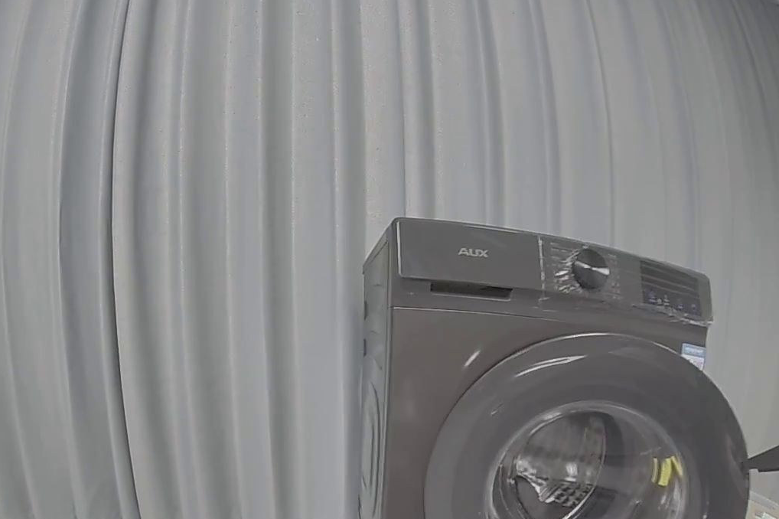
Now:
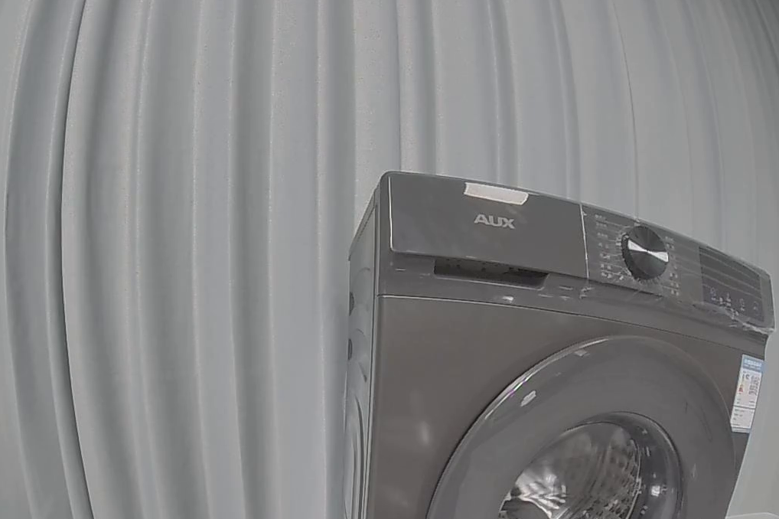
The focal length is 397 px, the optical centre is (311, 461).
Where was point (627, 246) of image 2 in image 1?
[576, 264]
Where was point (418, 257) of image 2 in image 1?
[418, 280]
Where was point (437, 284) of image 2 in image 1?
[433, 298]
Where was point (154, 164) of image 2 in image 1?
[194, 189]
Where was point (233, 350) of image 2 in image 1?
[264, 349]
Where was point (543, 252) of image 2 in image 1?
[509, 274]
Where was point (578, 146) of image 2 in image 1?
[559, 167]
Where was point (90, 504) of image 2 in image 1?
[134, 485]
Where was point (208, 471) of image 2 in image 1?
[240, 455]
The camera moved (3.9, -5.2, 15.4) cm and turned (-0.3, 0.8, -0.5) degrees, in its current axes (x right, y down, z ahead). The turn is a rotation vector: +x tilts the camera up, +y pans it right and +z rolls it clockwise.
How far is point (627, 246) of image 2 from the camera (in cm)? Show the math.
Same point in image 1: (576, 264)
Lens distortion: too large to triangulate
Depth ≈ 32.2 cm
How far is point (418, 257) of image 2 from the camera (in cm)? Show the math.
Same point in image 1: (418, 280)
Lens distortion: too large to triangulate
Depth ≈ 34.2 cm
